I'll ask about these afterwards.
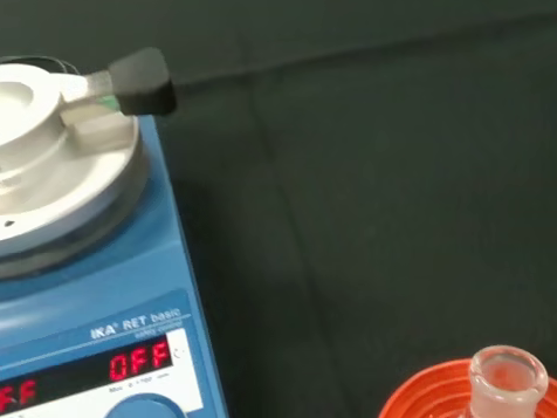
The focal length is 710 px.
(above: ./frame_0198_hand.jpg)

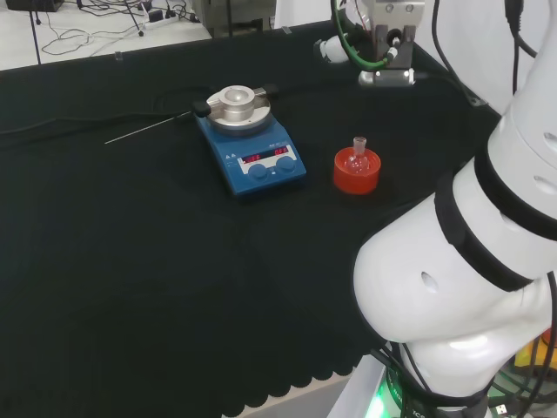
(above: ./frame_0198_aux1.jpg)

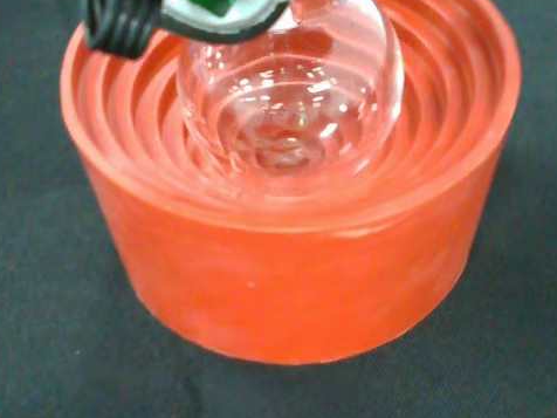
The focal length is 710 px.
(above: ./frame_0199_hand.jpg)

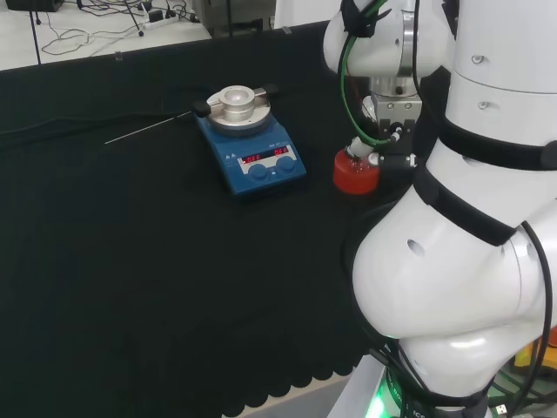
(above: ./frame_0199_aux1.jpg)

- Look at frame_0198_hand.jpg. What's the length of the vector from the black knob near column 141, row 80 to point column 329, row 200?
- About 6.0 inches
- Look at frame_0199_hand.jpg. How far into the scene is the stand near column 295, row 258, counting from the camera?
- About 5.1 inches
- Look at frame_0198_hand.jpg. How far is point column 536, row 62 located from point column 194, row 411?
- About 15.6 inches
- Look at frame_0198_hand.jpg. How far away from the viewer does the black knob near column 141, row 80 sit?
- About 14.8 inches
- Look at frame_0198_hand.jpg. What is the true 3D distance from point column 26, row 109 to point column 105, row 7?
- About 13.5 inches
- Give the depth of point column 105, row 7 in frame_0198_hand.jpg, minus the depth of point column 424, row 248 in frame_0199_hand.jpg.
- 21.7 inches
